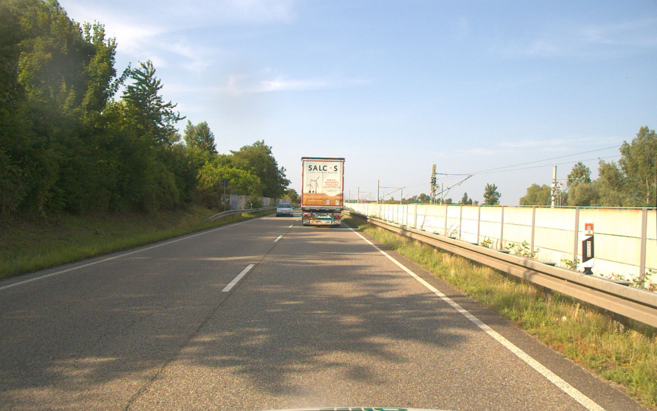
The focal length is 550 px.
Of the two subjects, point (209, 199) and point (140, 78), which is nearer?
point (140, 78)

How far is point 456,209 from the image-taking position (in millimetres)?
46584

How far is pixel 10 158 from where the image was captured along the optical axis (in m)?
17.7

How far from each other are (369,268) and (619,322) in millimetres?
7085

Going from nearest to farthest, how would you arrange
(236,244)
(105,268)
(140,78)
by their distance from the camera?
(105,268)
(236,244)
(140,78)

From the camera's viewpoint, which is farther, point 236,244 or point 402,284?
point 236,244

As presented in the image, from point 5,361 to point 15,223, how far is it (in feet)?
50.2

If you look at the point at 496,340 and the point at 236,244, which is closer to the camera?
the point at 496,340

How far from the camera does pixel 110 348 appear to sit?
5.72 metres

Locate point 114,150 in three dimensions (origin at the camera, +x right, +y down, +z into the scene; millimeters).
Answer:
(-10569, -2363, 26633)

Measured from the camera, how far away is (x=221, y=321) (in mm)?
7076

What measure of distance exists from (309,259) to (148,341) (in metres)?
9.14

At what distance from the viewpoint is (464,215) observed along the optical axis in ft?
145

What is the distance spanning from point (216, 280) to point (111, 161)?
20103 mm

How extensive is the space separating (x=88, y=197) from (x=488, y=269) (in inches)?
742

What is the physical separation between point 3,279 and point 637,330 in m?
10.2

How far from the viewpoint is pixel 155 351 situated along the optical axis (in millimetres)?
5657

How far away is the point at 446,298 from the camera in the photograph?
30.0 ft

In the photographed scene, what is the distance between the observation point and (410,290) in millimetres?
9825

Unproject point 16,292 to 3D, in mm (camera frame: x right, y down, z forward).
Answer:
(-5210, 1411, 9068)

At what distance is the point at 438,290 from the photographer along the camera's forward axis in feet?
32.4

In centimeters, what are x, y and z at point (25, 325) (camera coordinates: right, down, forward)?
(-375, 142, 671)

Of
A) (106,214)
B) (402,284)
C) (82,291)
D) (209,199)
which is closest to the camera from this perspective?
(82,291)
